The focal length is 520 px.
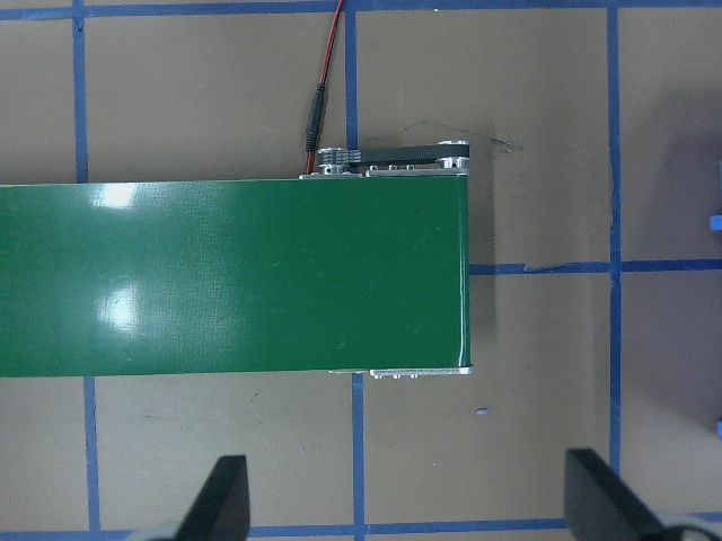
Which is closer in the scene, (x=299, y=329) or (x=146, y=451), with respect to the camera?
(x=299, y=329)

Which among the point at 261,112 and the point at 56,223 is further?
the point at 261,112

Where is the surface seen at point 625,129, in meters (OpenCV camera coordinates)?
(0.235, -0.126, 0.474)

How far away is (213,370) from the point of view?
40.8 cm

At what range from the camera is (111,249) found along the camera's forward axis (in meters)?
0.405

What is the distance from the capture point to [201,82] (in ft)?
1.530

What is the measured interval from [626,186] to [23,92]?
55.2cm

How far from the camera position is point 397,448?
48.2cm

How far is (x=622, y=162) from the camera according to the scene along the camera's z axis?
0.475 meters

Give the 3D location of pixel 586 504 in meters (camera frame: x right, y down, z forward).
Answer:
(0.055, 0.060, 0.132)

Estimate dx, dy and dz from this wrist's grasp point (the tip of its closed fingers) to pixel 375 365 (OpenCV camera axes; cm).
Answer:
(-0.5, 1.8, 25.0)

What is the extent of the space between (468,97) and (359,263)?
190mm

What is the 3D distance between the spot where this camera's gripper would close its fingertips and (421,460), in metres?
0.346

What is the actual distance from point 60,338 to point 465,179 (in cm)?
33.9

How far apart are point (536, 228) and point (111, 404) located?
421mm

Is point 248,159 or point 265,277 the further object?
point 248,159

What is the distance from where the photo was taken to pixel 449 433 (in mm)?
482

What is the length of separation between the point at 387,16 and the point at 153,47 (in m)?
0.211

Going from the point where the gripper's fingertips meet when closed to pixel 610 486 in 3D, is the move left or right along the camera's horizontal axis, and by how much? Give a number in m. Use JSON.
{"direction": "right", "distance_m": 0.046}

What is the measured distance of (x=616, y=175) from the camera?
1.559ft

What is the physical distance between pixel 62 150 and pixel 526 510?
1.763ft

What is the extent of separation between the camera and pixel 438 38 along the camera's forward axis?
46.8cm

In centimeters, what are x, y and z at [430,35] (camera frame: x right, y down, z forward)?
(5.6, -20.8, 46.8)

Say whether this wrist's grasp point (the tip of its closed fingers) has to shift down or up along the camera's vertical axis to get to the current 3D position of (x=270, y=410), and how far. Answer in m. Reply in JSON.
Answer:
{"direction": "down", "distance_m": 0.072}

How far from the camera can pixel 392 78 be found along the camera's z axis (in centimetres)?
46.9
